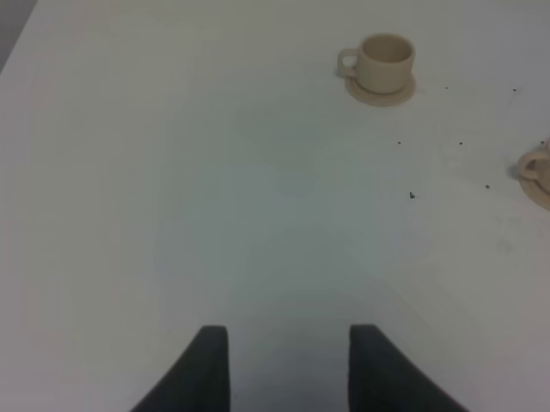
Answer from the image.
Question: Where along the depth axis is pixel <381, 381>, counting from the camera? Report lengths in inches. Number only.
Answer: 4.1

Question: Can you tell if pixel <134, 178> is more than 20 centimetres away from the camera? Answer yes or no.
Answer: Yes

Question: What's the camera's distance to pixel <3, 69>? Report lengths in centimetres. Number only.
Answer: 56.9

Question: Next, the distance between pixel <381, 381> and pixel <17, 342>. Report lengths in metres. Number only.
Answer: 0.349

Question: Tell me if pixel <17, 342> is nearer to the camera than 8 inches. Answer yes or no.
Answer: No

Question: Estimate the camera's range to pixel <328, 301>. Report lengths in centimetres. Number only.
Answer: 39.5

